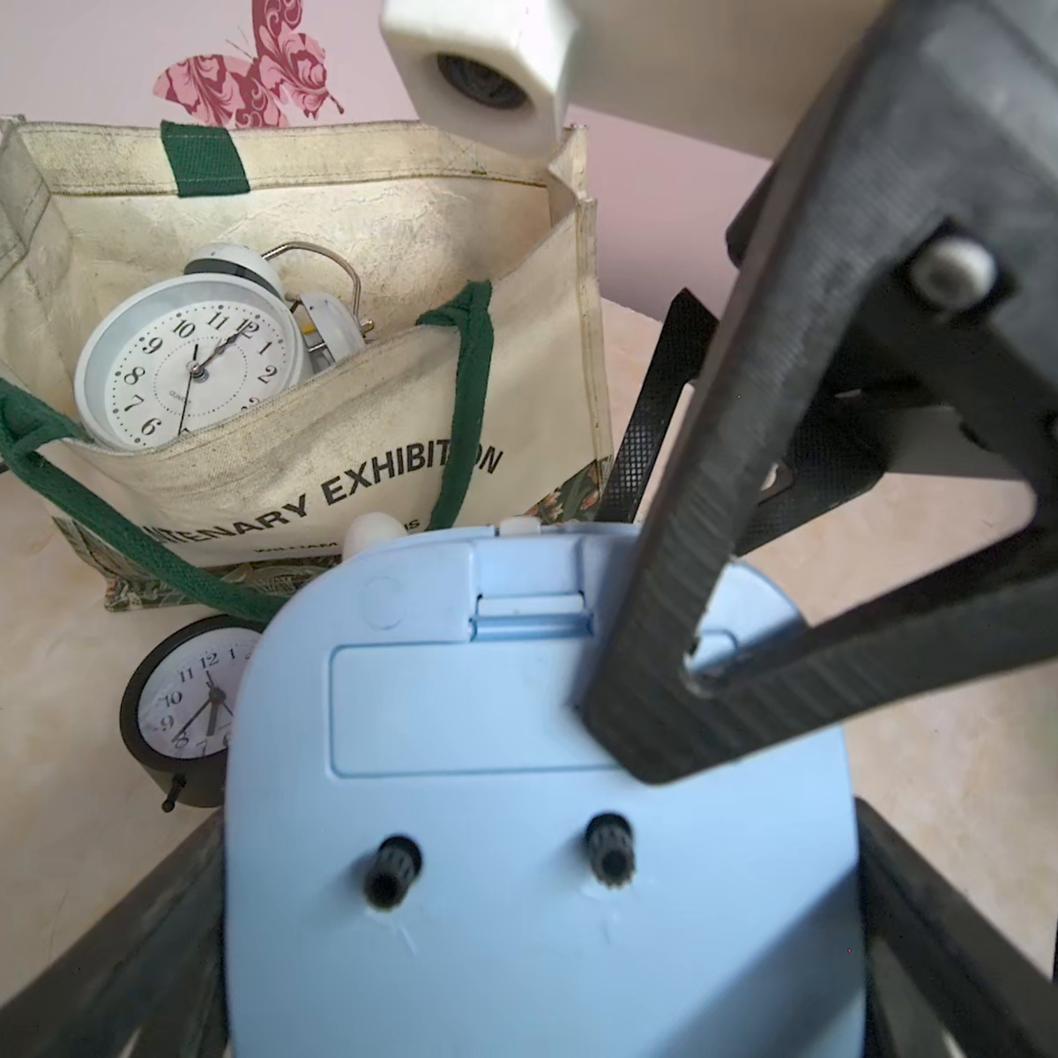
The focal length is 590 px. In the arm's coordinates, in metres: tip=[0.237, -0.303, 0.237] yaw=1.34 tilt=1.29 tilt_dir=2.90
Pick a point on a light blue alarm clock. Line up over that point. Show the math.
Light blue alarm clock: at (527, 823)
Where the gripper would land: (529, 841)
Offset right in the image: about -0.001 m
Offset up in the image: about -0.005 m (measured parallel to the ground, though from here the point appears above the landing spot)
Image right, in the arm's axes = (cos(yaw), sin(yaw)) = (cos(1.34), sin(1.34)) = (0.229, 0.973)
Image up, in the arm's axes = (-sin(yaw), cos(yaw)) = (-0.973, 0.229)
Move = offset right * image right + offset up * image up = -0.001 * (0.229, 0.973) + (-0.005) * (-0.973, 0.229) = (0.005, -0.002) m
Target = tip + move = (0.237, -0.303) + (0.005, -0.002) = (0.242, -0.305) m
Length of the move = sqrt(0.005^2 + (-0.002)^2) = 0.005 m
Lined up to begin with (within 0.02 m)? 0.005 < 0.02, so yes
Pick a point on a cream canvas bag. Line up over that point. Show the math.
Cream canvas bag: at (317, 458)
Where the gripper would land: (529, 841)
Offset right in the image: about -0.084 m
Offset up in the image: about 0.156 m
Image right, in the arm's axes = (cos(yaw), sin(yaw)) = (cos(1.34), sin(1.34)) = (0.229, 0.973)
Image up, in the arm's axes = (-sin(yaw), cos(yaw)) = (-0.973, 0.229)
Move = offset right * image right + offset up * image up = -0.084 * (0.229, 0.973) + 0.156 * (-0.973, 0.229) = (-0.171, -0.046) m
Target = tip + move = (0.237, -0.303) + (-0.171, -0.046) = (0.066, -0.349) m
Length of the move = sqrt((-0.171)^2 + (-0.046)^2) = 0.177 m
Lined up to begin with (within 0.02 m)? 0.177 >= 0.02, so no
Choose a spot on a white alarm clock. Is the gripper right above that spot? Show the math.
White alarm clock: at (189, 367)
Where the gripper would land: (529, 841)
Offset right in the image: about -0.160 m
Offset up in the image: about 0.216 m
Image right, in the arm's axes = (cos(yaw), sin(yaw)) = (cos(1.34), sin(1.34)) = (0.229, 0.973)
Image up, in the arm's axes = (-sin(yaw), cos(yaw)) = (-0.973, 0.229)
Move = offset right * image right + offset up * image up = -0.160 * (0.229, 0.973) + 0.216 * (-0.973, 0.229) = (-0.247, -0.106) m
Target = tip + move = (0.237, -0.303) + (-0.247, -0.106) = (-0.010, -0.409) m
Length of the move = sqrt((-0.247)^2 + (-0.106)^2) = 0.269 m
Lined up (within 0.02 m)? 0.269 >= 0.02, so no
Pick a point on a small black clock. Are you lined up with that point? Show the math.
Small black clock: at (189, 704)
Where the gripper would land: (529, 841)
Offset right in the image: about -0.172 m
Offset up in the image: about 0.128 m
Image right, in the arm's axes = (cos(yaw), sin(yaw)) = (cos(1.34), sin(1.34)) = (0.229, 0.973)
Image up, in the arm's axes = (-sin(yaw), cos(yaw)) = (-0.973, 0.229)
Move = offset right * image right + offset up * image up = -0.172 * (0.229, 0.973) + 0.128 * (-0.973, 0.229) = (-0.164, -0.138) m
Target = tip + move = (0.237, -0.303) + (-0.164, -0.138) = (0.073, -0.441) m
Length of the move = sqrt((-0.164)^2 + (-0.138)^2) = 0.214 m
Lined up (within 0.02 m)? 0.214 >= 0.02, so no
